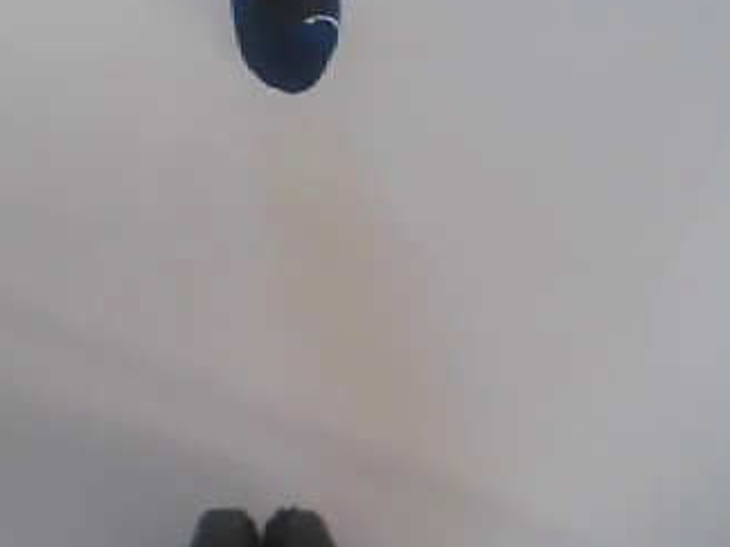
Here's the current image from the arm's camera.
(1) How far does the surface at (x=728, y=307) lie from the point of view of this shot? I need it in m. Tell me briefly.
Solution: The surface at (x=728, y=307) has a depth from the camera of 0.188 m.
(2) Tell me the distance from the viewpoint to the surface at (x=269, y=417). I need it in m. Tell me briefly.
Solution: From the lens, the surface at (x=269, y=417) is about 0.151 m away.
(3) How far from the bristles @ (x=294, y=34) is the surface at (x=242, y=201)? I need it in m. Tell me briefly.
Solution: A string stretched from the surface at (x=242, y=201) to the bristles @ (x=294, y=34) would measure 0.034 m.
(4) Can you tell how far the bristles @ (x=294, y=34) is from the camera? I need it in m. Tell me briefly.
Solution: From where the picture was taken, the bristles @ (x=294, y=34) is about 0.184 m away.
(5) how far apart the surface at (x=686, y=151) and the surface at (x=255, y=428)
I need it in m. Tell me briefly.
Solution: The Euclidean distance from the surface at (x=686, y=151) to the surface at (x=255, y=428) measures 0.097 m.
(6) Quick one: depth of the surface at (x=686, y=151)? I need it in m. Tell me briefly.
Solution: Seen from the camera, the surface at (x=686, y=151) lies at a depth of 0.202 m.
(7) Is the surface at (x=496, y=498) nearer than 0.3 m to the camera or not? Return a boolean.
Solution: True
